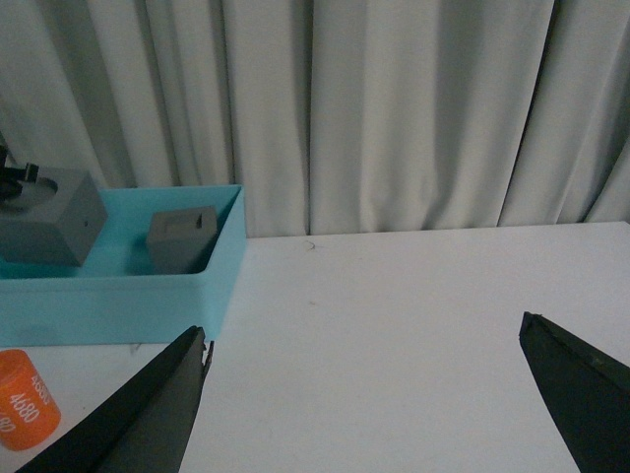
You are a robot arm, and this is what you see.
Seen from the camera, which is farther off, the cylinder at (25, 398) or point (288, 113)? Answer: point (288, 113)
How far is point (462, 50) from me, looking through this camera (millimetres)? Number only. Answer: 515
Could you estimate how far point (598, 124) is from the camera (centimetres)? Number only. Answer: 57.3
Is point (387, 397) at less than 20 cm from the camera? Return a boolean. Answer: false
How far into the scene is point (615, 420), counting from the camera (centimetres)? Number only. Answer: 7.3
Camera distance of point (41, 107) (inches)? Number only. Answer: 21.2
